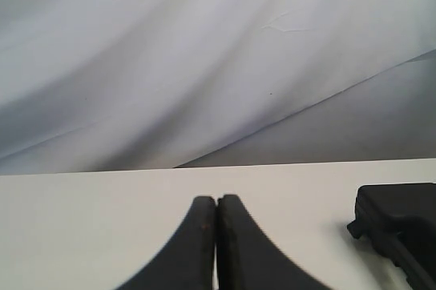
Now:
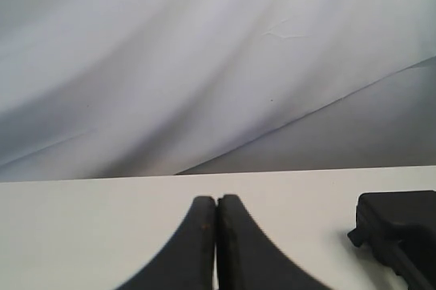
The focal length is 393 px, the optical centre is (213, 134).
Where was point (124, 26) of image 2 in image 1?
[123, 18]
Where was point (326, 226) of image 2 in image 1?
[325, 218]
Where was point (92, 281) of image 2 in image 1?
[92, 273]
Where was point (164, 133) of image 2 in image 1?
[164, 126]
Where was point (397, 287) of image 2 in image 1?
[396, 278]
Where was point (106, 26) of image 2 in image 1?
[105, 19]
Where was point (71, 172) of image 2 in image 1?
[71, 166]
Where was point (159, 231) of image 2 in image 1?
[159, 223]
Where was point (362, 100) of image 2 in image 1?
[362, 93]
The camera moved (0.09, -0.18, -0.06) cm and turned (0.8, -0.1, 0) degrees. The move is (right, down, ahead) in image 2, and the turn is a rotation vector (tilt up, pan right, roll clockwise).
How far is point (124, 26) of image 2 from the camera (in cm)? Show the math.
In image 1: (123, 18)
Lens distortion: small
With the camera's turn undone = (123, 18) rotated by (-0.8, 0.1, 0) degrees = (124, 24)
Disparity in y = 24 - 26 = -2 px, too small to triangulate
Depth by eye ≈ 88.2 cm
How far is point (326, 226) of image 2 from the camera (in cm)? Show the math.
In image 1: (325, 218)
Lens distortion: small
With the camera's turn undone = (325, 218) rotated by (-0.8, 0.1, 0) degrees = (326, 224)
Disparity in y = 224 - 226 = -2 px, too small to triangulate
Depth by eye ≈ 55.6 cm
